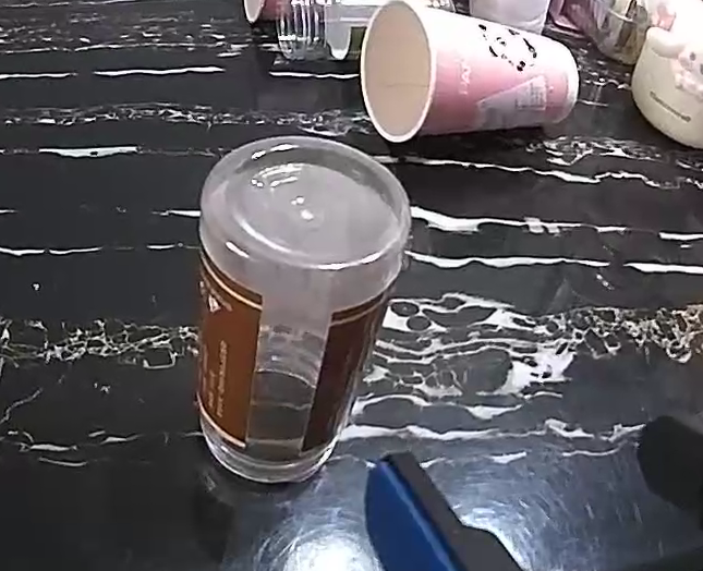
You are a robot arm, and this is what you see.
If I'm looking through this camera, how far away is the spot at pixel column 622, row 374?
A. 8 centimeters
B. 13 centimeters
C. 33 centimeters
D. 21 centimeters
C. 33 centimeters
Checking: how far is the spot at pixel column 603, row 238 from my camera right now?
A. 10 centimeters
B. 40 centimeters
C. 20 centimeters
B. 40 centimeters
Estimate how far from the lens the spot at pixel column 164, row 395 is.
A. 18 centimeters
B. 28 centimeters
B. 28 centimeters
